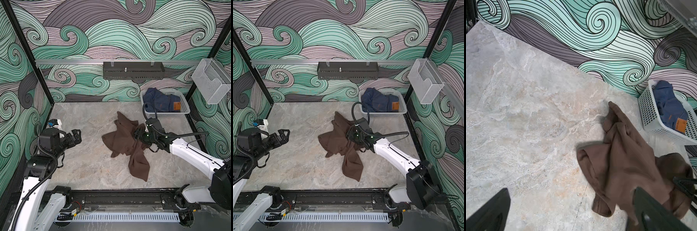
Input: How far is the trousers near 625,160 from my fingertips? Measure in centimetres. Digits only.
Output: 33.7
